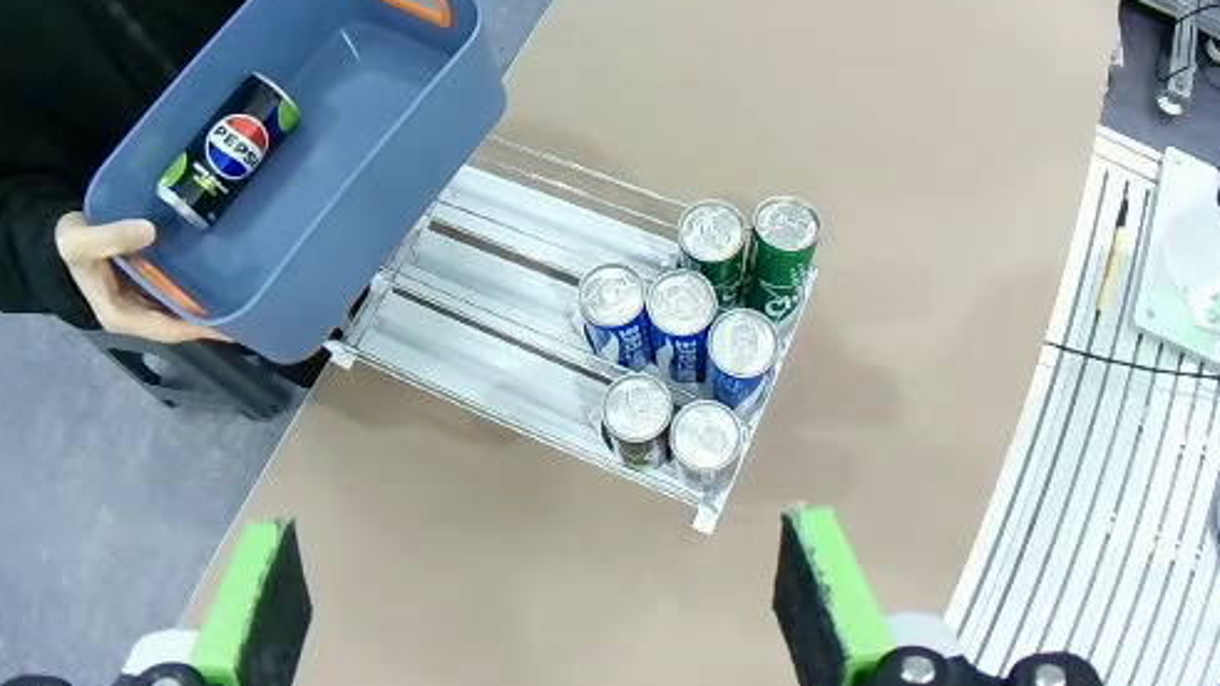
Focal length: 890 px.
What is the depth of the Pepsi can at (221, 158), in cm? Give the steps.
Actual size ≈ 11.9 cm
Endpoints: (177, 212), (279, 90)
Apparent size = √((279 − 177)² + (212 − 90)²) = 159 px
Depth = focal length × actual size ÷ apparent size = 890 × 11.9 ÷ 159 = 66.6 cm
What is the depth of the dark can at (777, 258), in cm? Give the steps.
Actual size ≈ 4.8 cm
Endpoints: (749, 252), (810, 265)
Apparent size = √((810 − 749)² + (265 − 252)²) = 62 px
Depth = focal length × actual size ÷ apparent size = 890 × 4.8 ÷ 62 = 68.9 cm
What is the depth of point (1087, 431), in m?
0.803
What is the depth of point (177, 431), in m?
1.789
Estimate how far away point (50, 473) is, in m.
1.787
